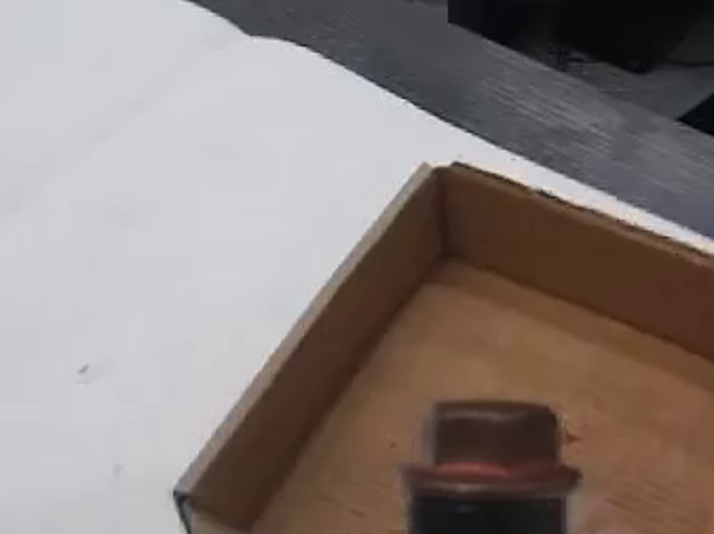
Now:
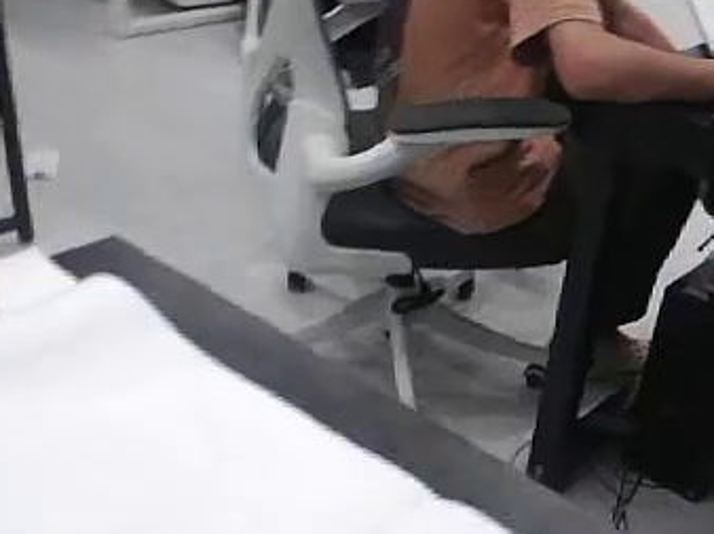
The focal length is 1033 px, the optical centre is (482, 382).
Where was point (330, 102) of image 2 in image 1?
out of view
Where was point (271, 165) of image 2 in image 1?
out of view
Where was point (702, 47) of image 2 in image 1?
out of view
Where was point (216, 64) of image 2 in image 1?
out of view
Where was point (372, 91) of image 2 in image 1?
out of view
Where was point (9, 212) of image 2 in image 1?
out of view
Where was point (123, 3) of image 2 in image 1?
out of view
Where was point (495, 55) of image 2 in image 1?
out of view
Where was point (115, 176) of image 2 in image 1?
out of view
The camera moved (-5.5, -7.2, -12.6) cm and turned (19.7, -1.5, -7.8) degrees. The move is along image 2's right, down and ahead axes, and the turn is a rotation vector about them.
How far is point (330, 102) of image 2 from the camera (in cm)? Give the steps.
Match in image 1: out of view, so can't triangulate
Depth by eye ≈ 143.2 cm
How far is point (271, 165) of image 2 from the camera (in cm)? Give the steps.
Match in image 1: out of view, so can't triangulate
Depth by eye ≈ 154.3 cm
